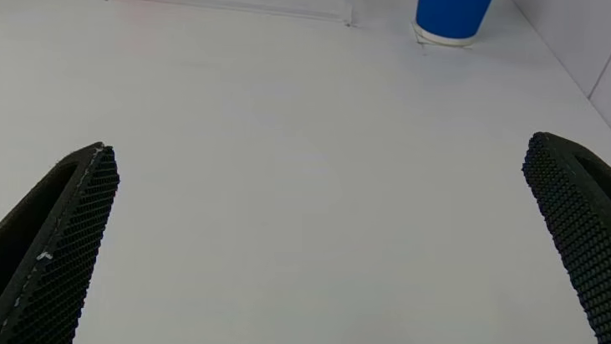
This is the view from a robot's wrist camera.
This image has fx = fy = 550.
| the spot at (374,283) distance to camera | 27.5 cm |
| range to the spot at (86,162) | 11.2 cm |
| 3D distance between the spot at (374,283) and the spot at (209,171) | 12.0 cm |
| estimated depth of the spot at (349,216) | 31.3 cm |
